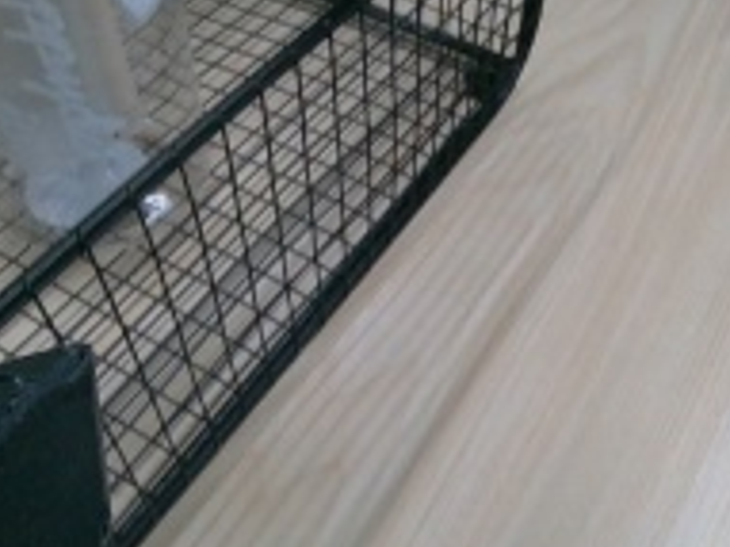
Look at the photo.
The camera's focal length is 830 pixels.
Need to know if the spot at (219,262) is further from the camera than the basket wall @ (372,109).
no
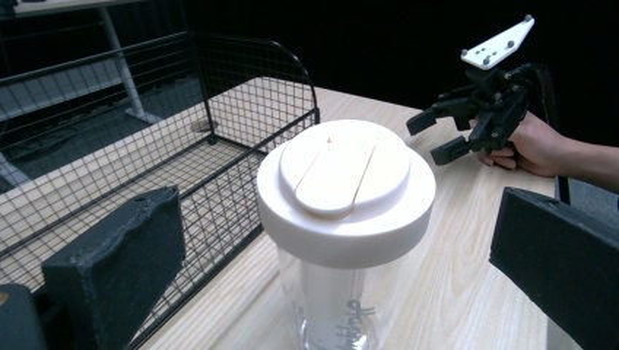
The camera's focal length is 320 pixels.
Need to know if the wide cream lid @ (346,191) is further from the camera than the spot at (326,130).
no
